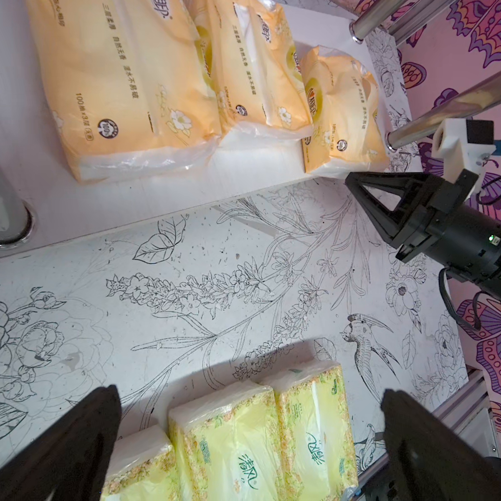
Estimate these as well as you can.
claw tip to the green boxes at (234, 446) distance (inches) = 7.6
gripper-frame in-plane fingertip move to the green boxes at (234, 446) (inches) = left 0.6, down 6.8
